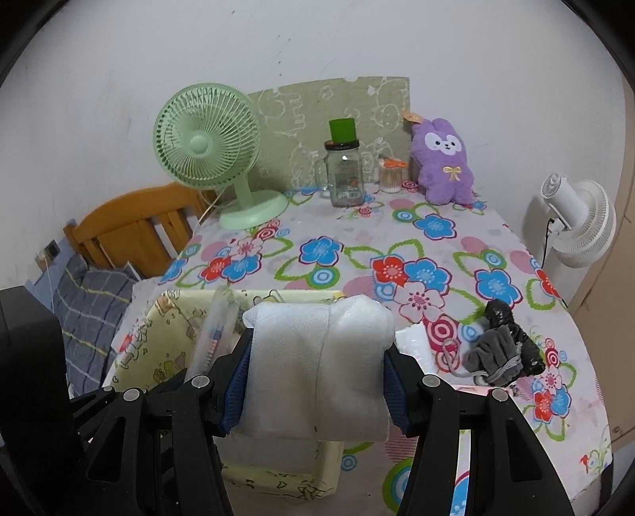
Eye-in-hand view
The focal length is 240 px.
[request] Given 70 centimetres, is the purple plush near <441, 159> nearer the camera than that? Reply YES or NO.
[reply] YES
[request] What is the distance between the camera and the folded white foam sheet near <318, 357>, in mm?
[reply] 96
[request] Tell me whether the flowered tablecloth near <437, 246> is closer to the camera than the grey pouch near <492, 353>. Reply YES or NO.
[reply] NO
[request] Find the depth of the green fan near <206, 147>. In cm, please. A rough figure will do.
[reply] 35
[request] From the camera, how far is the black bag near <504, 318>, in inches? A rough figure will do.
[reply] 8
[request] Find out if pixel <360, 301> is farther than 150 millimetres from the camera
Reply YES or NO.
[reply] NO
